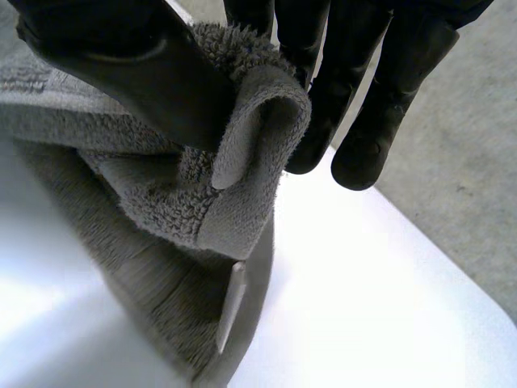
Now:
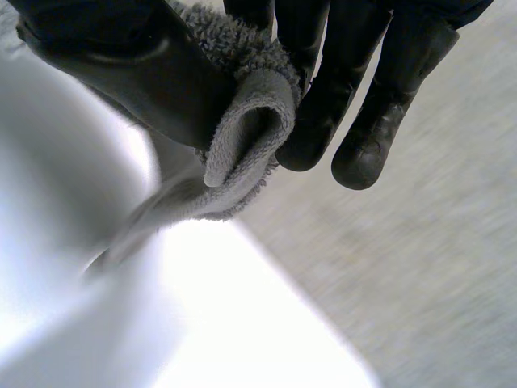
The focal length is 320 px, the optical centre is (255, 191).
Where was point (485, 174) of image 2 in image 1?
out of view
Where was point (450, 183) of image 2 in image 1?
out of view
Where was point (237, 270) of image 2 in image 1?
[355, 197]
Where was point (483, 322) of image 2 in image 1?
out of view
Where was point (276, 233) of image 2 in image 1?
[392, 164]
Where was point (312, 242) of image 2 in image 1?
[433, 170]
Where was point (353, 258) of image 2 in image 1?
[483, 184]
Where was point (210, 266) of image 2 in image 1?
[331, 191]
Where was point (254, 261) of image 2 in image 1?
[370, 192]
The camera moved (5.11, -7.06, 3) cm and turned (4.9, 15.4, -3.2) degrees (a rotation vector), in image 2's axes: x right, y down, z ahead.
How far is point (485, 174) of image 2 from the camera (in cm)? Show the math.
Same point in image 1: out of view, so can't triangulate
Estimated depth ≈ 52.1 cm
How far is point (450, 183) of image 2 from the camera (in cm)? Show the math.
Same point in image 1: out of view, so can't triangulate
Estimated depth ≈ 53.8 cm
